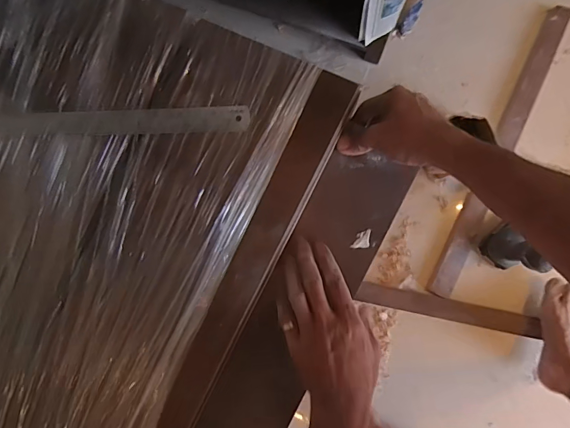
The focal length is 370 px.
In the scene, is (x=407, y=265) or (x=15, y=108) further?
(x=407, y=265)

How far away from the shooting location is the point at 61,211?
42.5 centimetres

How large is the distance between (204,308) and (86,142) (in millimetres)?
244

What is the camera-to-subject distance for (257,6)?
0.988 metres

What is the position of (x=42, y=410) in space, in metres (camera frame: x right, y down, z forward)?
(-0.285, 0.231, 0.414)

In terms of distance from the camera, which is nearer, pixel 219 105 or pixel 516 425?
pixel 219 105

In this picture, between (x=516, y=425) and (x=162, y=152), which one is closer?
(x=162, y=152)

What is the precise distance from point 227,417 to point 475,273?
0.722 metres

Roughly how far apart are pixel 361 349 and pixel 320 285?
0.076 m

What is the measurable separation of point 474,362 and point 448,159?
803mm

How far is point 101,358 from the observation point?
415 millimetres

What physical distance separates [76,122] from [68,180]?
0.071 metres

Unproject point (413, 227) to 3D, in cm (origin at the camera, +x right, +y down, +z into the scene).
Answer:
(31.7, 3.4, 95.7)

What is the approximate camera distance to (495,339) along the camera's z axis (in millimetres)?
943

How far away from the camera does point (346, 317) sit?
0.396m

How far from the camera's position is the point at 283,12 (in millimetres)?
977

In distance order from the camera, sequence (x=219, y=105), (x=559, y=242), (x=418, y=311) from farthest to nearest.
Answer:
(x=418, y=311) → (x=219, y=105) → (x=559, y=242)

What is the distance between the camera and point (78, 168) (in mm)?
429

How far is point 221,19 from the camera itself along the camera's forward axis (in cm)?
101.3

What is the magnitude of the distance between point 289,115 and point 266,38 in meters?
0.697

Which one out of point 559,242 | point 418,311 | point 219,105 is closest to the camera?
point 559,242

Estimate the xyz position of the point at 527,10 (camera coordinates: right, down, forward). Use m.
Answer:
(0.577, -0.486, 0.938)

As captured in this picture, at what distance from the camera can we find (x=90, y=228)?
16.64 inches
